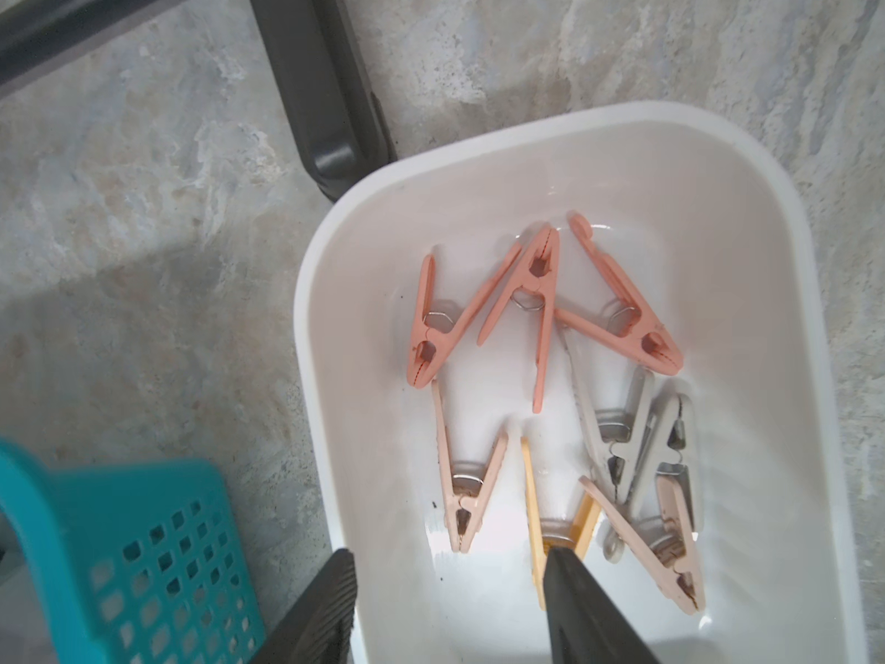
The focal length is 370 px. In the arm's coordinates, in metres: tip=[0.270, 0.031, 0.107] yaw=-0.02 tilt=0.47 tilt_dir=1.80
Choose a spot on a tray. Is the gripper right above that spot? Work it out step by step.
Tray: pixel (314, 346)
Going straight down, the gripper lands at: (476, 455)
Error right in the image ≈ -0.054 m
Error up in the image ≈ 0.052 m
Image right, in the arm's axes = (cos(yaw), sin(yaw)) = (cos(-0.02), sin(-0.02)) = (1.000, -0.020)
Image up, in the arm's axes = (-sin(yaw), cos(yaw)) = (0.020, 1.000)
Move = error right · image right + error up · image up = -0.054 · (1.000, -0.020) + 0.052 · (0.020, 1.000) = (-0.053, 0.053) m
New position = tip + move = (0.270, 0.031) + (-0.053, 0.053) = (0.217, 0.084) m
Length of the move = √((-0.053)² + 0.053²) = 0.075 m
Lined up (within 0.02 m)? 0.075 ≥ 0.02, so no
